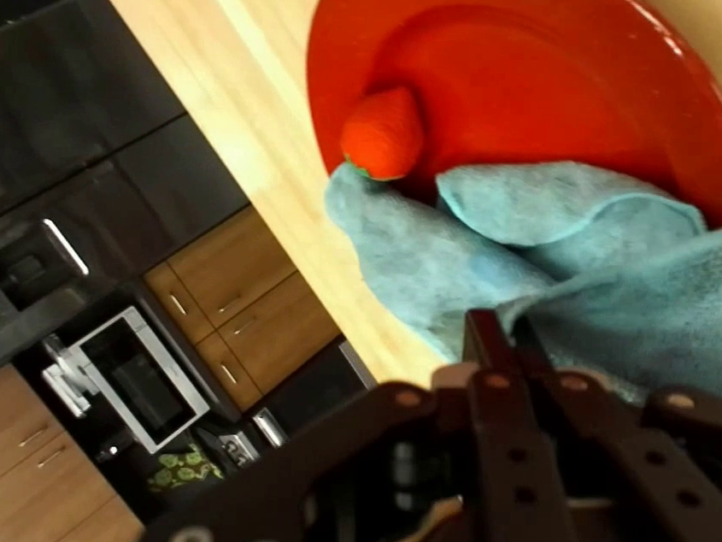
Please tell me the depth of the red plate near (515,90) as seen from the camera. Tell me briefly. Answer: 0.28 m, roughly.
Please tell me the depth of point (97,515) as seen from the camera. Tell me briefly. Answer: 2.49 m, roughly.
Please tell me the depth of point (144,166) as seen from the camera. Tell me briefly. Answer: 2.36 m, roughly.
Please tell me the depth of point (436,411) as seen from the camera. Tell me briefly. Answer: 0.12 m, roughly.
Please tell me the depth of point (248,493) as seen from the camera. Tell me briefly. Answer: 0.09 m, roughly.
Please tell me the depth of point (271,258) as seen from the camera. Tell me briefly. Answer: 2.64 m, roughly.
More than 4 m between the camera and point (149,334)? Answer: no
i need the depth for point (395,53)
Tell me briefly. Answer: Looks like 0.32 m.
